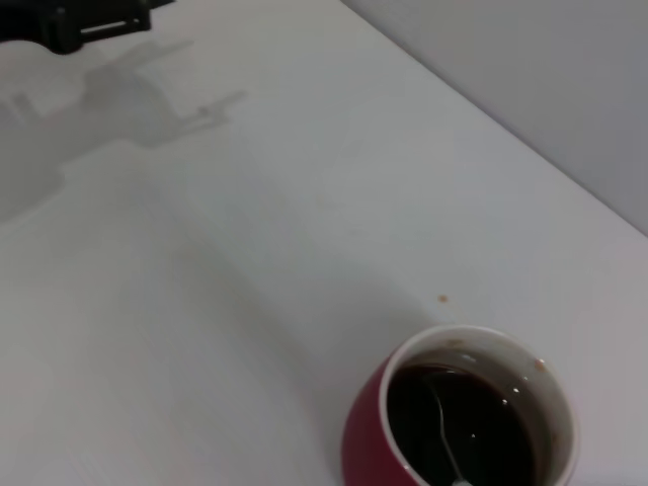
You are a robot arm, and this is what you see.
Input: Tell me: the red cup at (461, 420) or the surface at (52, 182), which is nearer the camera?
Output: red cup at (461, 420)
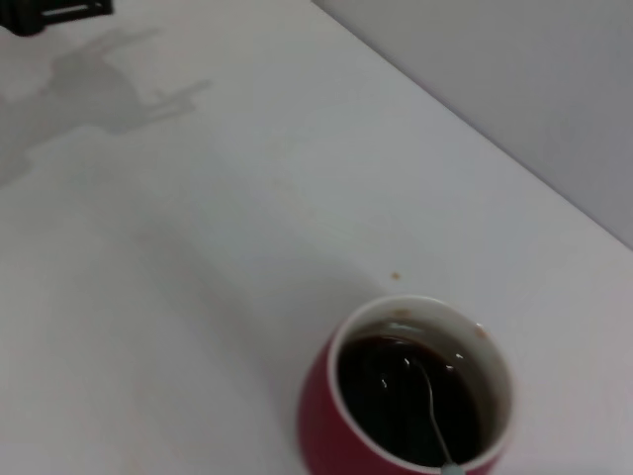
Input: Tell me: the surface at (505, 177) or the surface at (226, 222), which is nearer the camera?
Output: surface at (226, 222)
